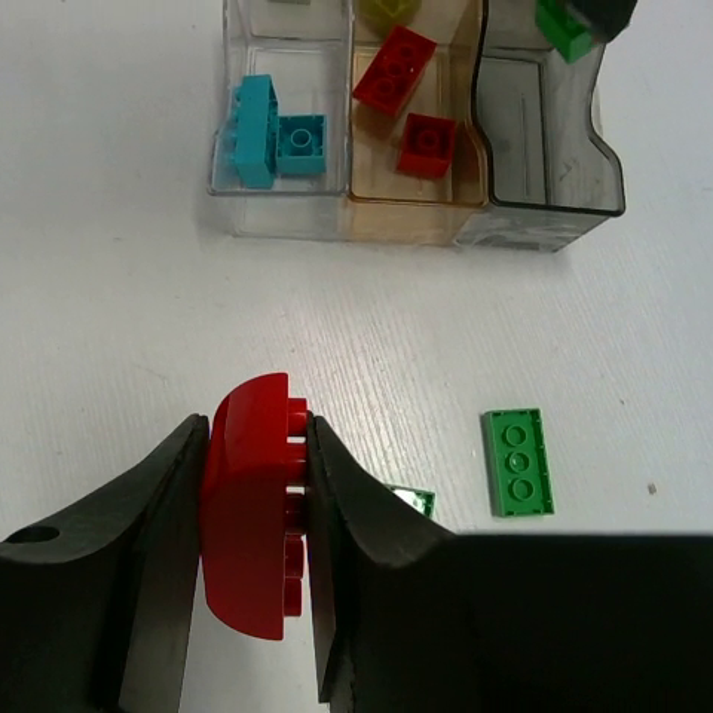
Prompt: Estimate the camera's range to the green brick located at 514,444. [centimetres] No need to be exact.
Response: 35

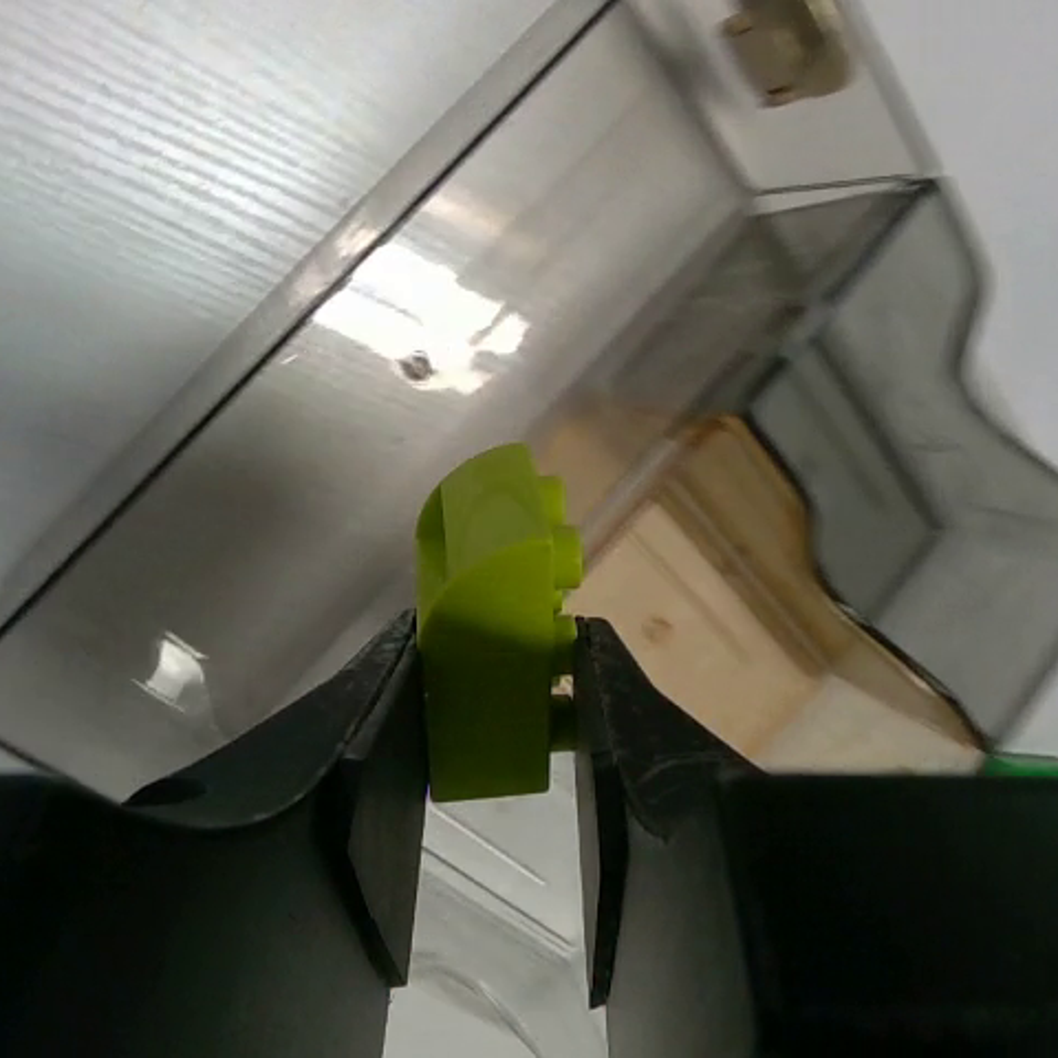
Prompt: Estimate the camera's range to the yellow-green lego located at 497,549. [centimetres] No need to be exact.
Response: 12

